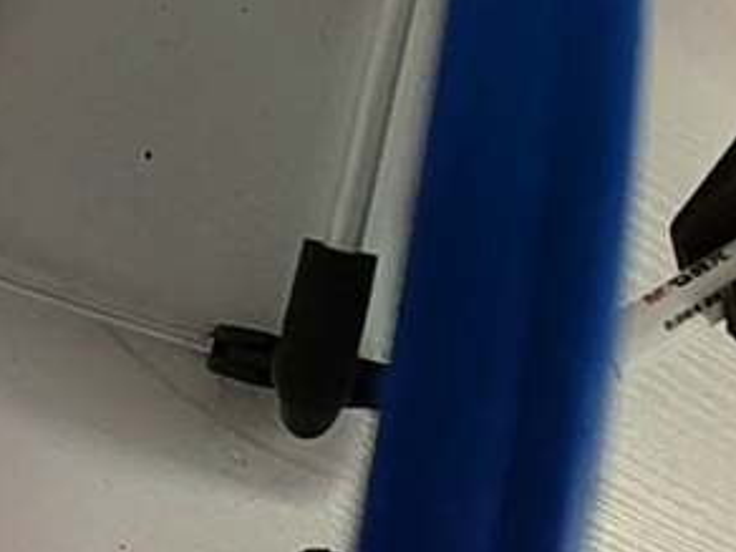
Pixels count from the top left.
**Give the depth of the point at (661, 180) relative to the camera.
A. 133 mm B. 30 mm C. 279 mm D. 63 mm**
C

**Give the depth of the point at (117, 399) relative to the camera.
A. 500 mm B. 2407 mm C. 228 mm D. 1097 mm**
C

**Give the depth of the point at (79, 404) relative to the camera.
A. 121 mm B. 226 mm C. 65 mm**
B

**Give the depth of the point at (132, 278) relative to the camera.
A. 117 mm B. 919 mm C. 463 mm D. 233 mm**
D

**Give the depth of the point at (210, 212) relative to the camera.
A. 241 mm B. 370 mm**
A

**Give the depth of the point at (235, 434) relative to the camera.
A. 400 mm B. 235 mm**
B

